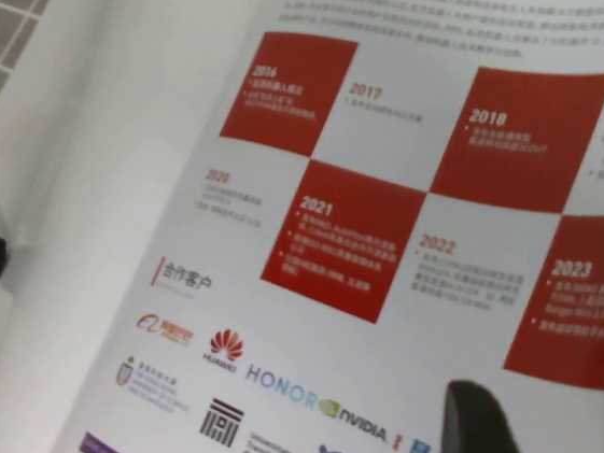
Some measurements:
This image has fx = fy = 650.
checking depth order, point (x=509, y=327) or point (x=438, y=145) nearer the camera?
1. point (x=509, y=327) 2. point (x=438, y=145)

1.

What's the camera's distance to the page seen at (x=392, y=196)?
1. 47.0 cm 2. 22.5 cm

2.

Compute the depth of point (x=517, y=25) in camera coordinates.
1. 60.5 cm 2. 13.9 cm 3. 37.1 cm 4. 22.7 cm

4.

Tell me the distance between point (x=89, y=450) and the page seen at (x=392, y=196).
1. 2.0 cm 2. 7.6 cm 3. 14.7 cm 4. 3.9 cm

3.

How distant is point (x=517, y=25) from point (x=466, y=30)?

1.7 cm

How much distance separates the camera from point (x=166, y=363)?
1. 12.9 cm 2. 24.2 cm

2.

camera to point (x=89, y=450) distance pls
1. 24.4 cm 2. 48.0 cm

1.

